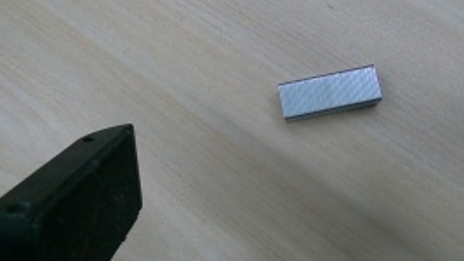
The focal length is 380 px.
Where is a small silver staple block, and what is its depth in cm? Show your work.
Position in the image: (329, 93)
Edge pixels: (279, 103), (380, 83)
Size in the image = √((380 − 279)² + (103 − 83)²) = 103 px
True size ≈ 3.5 cm
Distance = focal length × true size / size in the image = 380 × 3.5 / 103 = 12.9 cm
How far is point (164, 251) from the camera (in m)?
0.135
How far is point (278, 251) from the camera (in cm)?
13.1
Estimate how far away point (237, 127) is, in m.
0.139
